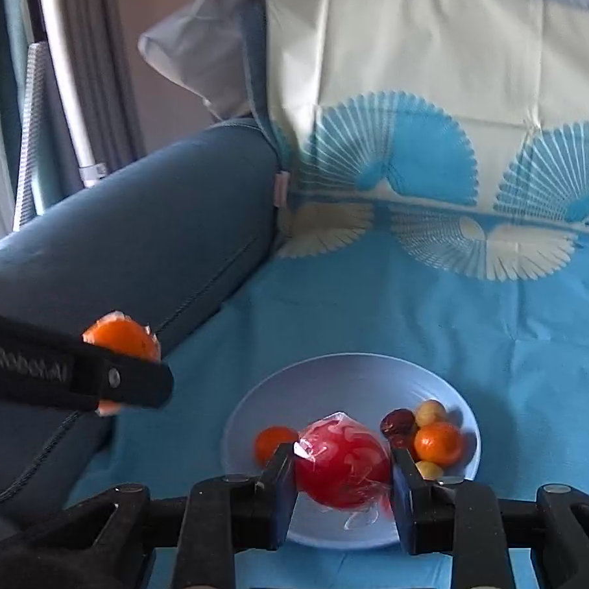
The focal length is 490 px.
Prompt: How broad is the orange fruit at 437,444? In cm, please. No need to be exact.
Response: 4cm wide.

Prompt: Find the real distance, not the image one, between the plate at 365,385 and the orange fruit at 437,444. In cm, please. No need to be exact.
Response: About 10cm apart.

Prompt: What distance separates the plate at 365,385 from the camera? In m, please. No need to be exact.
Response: It's about 0.43m away.

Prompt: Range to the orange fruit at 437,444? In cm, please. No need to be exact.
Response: Depth: 35cm.

